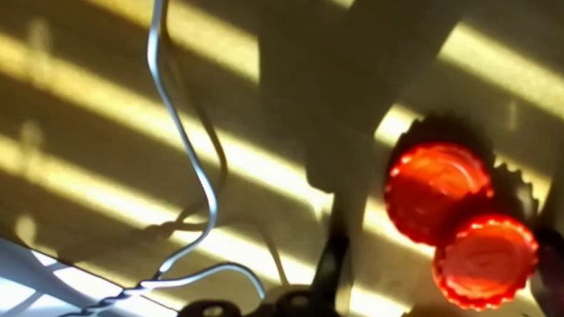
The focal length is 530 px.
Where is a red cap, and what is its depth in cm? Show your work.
Position in the image: (485, 262)
Opposite edges: (448, 298), (524, 225)
Apparent size = √((524 - 448)² + (298 - 225)²) = 105 px
True size ≈ 3.1 cm
Depth = focal length · true size / apparent size = 530 · 3.1 / 105 = 15.6 cm
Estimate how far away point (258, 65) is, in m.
0.144
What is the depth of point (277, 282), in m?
0.165
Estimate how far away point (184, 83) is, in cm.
14.5
